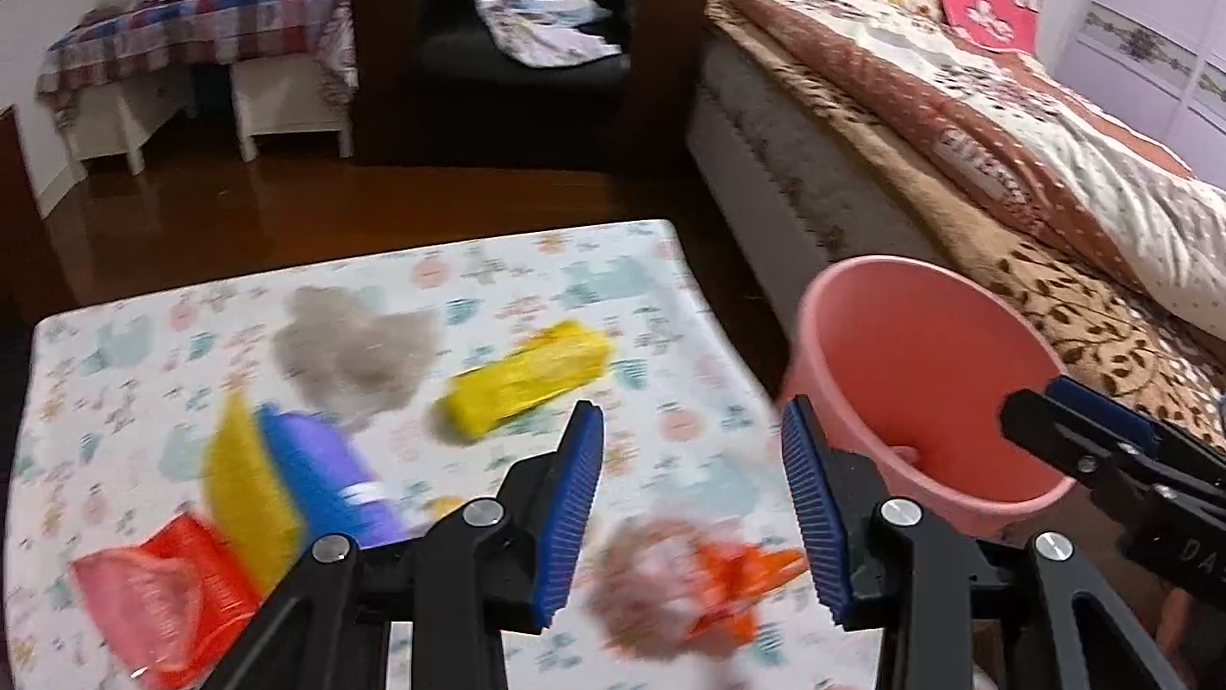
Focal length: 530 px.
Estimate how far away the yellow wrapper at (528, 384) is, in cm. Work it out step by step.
True size ≈ 3.1 cm
Edges: (512, 352), (539, 406)
Size in the image = √((539 − 512)² + (406 − 352)²) = 60 px
Depth = focal length × true size ÷ size in the image = 530 × 3.1 ÷ 60 = 27.4 cm
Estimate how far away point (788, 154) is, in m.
0.924
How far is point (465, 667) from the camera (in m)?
0.046
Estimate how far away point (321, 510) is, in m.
0.153
